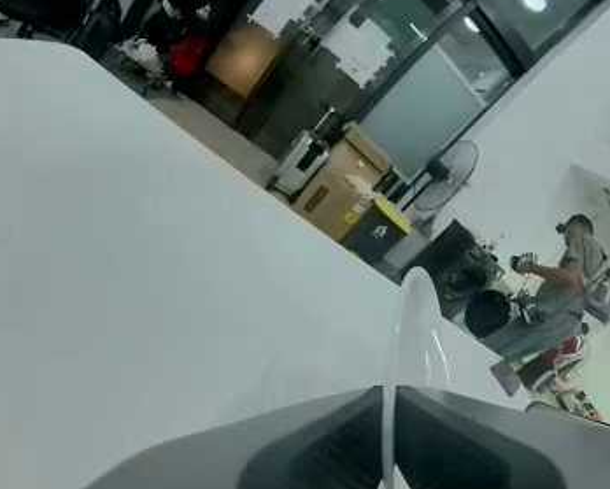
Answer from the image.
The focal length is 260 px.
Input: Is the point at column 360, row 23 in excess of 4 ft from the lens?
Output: yes
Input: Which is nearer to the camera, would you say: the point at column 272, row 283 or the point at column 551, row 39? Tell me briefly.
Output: the point at column 272, row 283
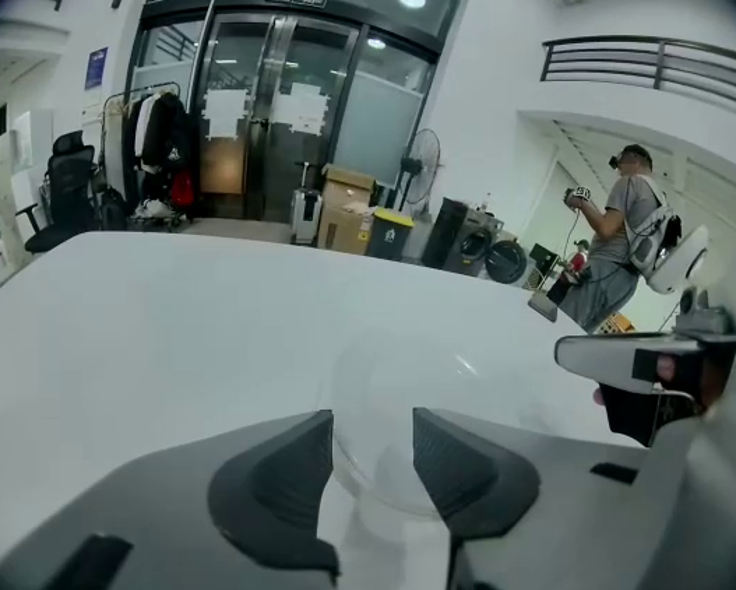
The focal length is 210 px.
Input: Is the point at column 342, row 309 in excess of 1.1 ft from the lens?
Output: no
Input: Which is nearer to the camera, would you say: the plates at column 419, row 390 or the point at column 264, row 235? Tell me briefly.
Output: the plates at column 419, row 390
